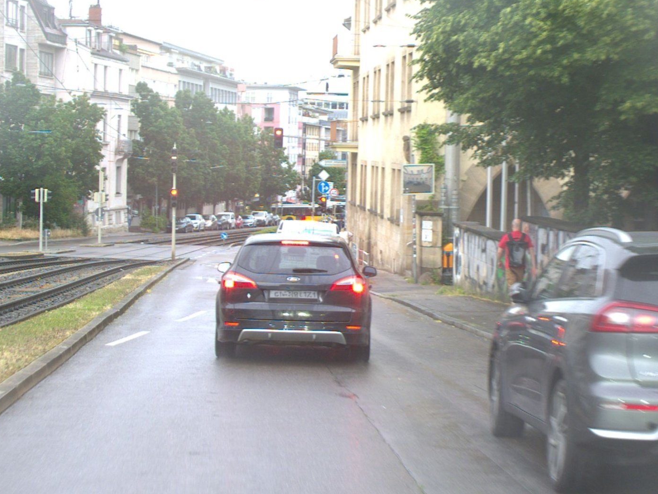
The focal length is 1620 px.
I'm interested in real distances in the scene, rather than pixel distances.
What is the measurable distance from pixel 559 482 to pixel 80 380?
7.37 m

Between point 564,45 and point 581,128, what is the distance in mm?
3057

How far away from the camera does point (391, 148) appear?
64210 millimetres

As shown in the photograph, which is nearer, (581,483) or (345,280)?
(581,483)

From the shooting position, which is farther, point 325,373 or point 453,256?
point 453,256

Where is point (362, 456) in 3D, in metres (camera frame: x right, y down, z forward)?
(0.22, 1.40, 10.97)

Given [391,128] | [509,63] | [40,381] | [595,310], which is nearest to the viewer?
[595,310]

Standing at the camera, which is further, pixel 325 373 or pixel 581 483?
pixel 325 373

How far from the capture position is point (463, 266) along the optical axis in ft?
162

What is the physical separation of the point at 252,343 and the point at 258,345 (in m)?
0.53

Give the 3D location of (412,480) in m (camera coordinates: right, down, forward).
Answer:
(0.51, 1.41, 9.89)

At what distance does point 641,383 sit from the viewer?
882cm

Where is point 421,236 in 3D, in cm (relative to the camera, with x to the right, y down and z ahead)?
(305, -36, 5375)

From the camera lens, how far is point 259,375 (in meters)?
17.0

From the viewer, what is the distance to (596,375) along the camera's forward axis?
8815 millimetres

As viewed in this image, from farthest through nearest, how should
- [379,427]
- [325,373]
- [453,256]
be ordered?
[453,256], [325,373], [379,427]

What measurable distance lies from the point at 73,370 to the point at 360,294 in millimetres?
3238

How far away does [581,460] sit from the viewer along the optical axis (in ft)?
29.4

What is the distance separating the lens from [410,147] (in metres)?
56.9

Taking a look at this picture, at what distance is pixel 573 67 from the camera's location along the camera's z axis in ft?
78.1

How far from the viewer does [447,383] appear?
647 inches

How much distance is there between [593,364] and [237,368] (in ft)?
29.3

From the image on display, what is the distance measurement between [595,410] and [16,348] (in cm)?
958
